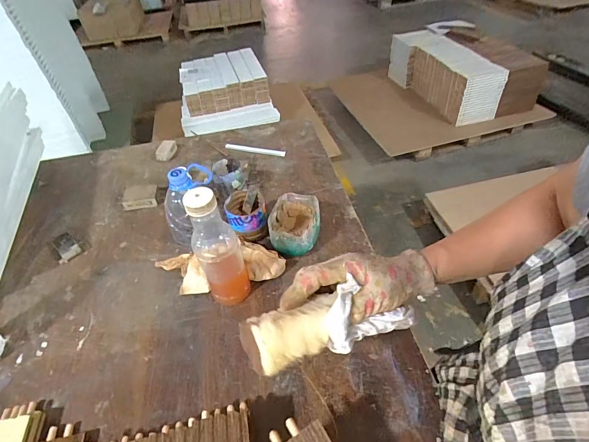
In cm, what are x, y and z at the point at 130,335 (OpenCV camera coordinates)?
(-25.1, 17.5, 53.2)

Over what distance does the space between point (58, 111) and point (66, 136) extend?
118 millimetres

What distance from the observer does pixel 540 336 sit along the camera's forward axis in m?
0.225

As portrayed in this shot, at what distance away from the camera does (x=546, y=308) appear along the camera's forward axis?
227 mm

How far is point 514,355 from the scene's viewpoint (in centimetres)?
23.7

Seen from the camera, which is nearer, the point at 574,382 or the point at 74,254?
the point at 574,382

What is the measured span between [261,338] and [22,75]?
6.162 feet

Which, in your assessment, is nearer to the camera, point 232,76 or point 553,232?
point 553,232

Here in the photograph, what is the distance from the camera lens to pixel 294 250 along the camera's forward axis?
58.9 centimetres

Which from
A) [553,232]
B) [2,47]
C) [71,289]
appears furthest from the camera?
[2,47]

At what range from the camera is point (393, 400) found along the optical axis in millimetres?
440

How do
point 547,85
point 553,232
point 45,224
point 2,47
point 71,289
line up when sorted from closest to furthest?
point 553,232 → point 71,289 → point 45,224 → point 2,47 → point 547,85

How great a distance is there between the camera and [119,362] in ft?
1.653

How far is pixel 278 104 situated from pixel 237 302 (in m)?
2.062

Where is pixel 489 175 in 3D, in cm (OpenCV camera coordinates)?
(108.4, -25.2, 193.0)

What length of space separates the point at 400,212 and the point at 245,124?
0.962 m

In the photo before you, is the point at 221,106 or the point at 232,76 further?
the point at 232,76

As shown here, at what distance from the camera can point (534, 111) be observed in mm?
1863

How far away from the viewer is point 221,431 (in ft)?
1.223

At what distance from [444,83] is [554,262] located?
191.6 cm

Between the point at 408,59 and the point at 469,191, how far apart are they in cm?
90.2

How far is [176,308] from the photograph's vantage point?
0.562 meters

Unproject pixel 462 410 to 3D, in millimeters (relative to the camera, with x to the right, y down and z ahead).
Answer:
(172, 194, 356)
